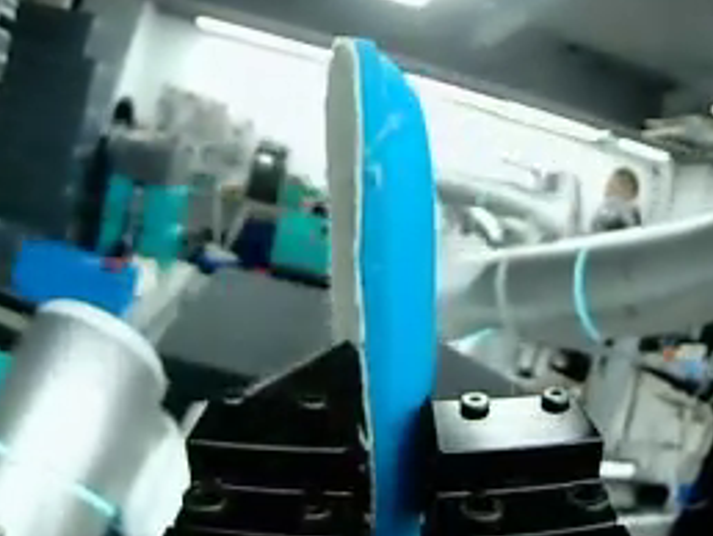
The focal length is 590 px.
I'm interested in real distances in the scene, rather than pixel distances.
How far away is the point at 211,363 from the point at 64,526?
1.057 m

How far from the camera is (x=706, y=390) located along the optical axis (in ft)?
6.269

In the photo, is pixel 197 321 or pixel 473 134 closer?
pixel 197 321

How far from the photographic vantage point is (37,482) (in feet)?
0.973

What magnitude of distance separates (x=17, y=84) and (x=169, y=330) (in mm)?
924

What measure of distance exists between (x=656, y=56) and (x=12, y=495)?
4730 millimetres

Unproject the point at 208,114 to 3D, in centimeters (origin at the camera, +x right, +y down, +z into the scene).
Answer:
(-120.2, -119.4, 449.0)

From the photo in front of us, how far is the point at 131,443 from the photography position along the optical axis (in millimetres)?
348

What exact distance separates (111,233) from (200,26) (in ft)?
11.125

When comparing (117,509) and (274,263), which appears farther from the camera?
(274,263)

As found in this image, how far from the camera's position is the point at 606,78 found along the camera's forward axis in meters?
4.473

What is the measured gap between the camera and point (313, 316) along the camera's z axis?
2115 millimetres

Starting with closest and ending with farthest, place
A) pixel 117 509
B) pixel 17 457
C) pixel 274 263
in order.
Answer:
pixel 17 457 → pixel 117 509 → pixel 274 263

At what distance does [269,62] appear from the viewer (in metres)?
4.689

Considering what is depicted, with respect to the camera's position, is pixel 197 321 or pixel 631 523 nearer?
pixel 197 321

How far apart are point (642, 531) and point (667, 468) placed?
0.358 meters

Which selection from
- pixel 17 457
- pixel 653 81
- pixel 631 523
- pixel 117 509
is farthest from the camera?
pixel 653 81

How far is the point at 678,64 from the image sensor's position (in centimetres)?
392.5

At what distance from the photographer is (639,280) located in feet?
1.453

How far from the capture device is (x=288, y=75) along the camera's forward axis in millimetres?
4723

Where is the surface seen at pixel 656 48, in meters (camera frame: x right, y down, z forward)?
(2.281, -1.574, 3.778)

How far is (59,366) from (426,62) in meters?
4.464

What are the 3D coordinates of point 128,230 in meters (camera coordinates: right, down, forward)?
(-0.771, -0.099, 1.882)
